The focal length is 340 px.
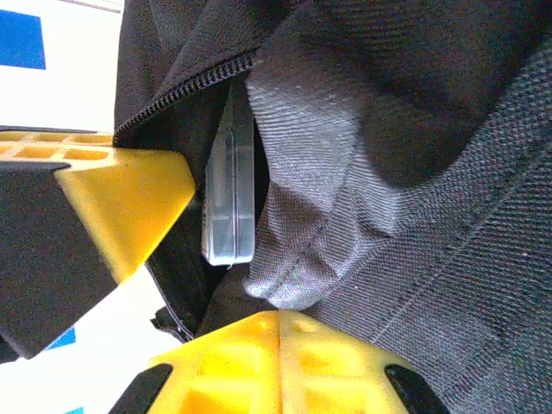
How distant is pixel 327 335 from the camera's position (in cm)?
7.5

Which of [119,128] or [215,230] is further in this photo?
[215,230]

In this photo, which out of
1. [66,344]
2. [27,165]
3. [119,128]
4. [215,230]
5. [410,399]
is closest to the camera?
[410,399]

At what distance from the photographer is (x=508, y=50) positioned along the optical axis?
0.075 m

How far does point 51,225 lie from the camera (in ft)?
0.266

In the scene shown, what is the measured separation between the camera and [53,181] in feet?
0.255

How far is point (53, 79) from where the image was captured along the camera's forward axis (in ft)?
2.056

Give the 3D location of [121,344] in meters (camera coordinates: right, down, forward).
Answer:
(-0.314, 0.287, 0.692)

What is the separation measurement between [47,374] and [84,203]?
72.1 cm

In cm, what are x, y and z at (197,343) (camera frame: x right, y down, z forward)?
(-1.6, 2.9, 7.2)

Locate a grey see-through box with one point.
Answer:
[228, 191]

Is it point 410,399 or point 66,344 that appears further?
point 66,344

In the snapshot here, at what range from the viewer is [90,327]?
2.152 ft

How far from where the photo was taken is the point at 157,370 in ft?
0.203

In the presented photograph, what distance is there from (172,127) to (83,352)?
0.713 m

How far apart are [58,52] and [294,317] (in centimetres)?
75.5

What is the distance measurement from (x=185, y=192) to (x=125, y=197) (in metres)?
0.023

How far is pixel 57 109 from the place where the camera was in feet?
2.067
